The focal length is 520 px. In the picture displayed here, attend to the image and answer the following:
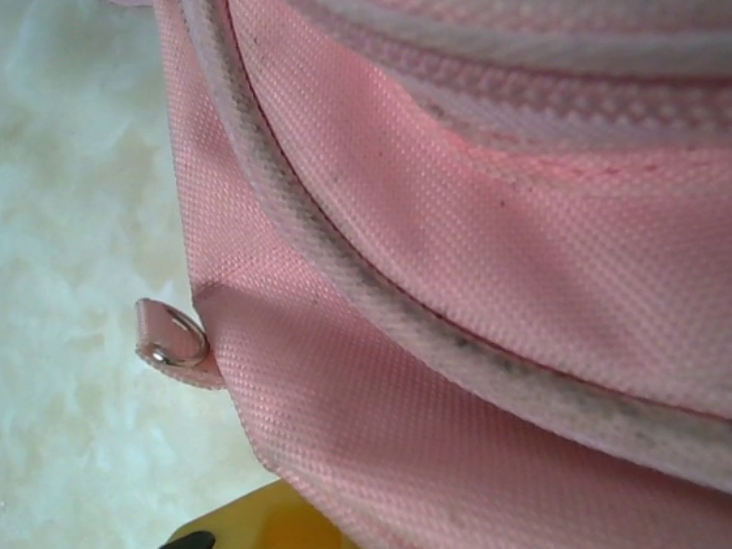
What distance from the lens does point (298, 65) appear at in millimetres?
77

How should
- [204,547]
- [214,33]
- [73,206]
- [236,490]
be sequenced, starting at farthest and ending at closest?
[73,206]
[236,490]
[214,33]
[204,547]

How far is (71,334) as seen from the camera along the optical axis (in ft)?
0.581

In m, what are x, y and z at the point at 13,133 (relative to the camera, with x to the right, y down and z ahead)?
(-0.146, -0.059, 0.218)

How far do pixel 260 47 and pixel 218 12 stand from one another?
0.39 inches

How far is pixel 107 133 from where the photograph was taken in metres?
0.192

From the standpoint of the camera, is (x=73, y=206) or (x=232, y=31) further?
(x=73, y=206)

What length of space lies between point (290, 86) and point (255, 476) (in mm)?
102

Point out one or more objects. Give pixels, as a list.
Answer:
- metal ring (171, 344)

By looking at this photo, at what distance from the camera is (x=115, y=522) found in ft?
0.498

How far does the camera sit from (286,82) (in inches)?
3.04

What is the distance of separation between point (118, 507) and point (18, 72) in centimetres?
18.9

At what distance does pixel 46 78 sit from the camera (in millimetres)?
216

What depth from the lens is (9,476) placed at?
175 millimetres

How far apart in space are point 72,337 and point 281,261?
0.133m

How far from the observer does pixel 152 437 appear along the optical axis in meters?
0.153

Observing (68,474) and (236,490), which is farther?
(68,474)

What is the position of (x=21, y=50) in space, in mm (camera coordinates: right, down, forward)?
(-150, -98, 229)
